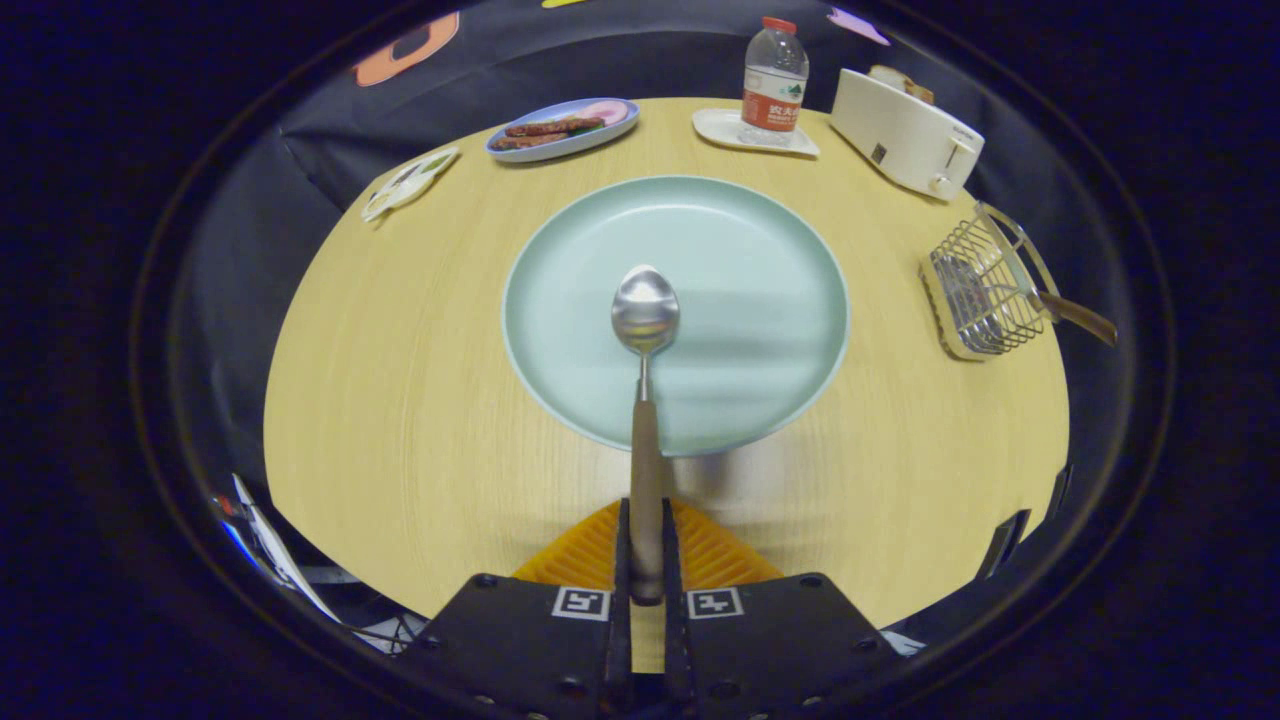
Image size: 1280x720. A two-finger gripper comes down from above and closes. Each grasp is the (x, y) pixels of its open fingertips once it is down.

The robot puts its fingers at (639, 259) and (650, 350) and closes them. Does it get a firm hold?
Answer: No

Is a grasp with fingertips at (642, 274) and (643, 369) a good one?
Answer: No

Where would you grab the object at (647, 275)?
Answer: [[600, 326], [687, 297]]

